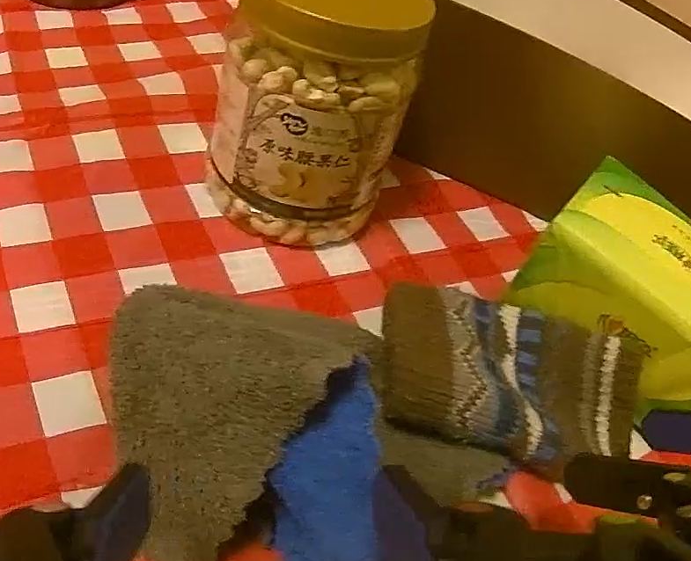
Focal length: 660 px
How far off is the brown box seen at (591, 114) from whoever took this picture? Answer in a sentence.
From the lens, the brown box seen at (591, 114) is about 0.378 m away.
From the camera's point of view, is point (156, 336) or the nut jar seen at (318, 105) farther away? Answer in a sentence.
Measured from the camera, the farther of the nut jar seen at (318, 105) and point (156, 336) is the nut jar seen at (318, 105).
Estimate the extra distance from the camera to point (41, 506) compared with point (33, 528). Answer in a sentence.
The extra depth of point (41, 506) over point (33, 528) is 0.143 m.
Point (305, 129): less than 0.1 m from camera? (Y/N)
N.
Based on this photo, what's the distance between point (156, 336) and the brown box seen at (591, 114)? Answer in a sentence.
A straight line from point (156, 336) to the brown box seen at (591, 114) would be 0.302 m long.
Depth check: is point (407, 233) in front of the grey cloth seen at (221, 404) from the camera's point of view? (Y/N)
N.
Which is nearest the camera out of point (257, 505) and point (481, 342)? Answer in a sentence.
Point (257, 505) and point (481, 342) differ in depth, and the closer of them is point (257, 505).
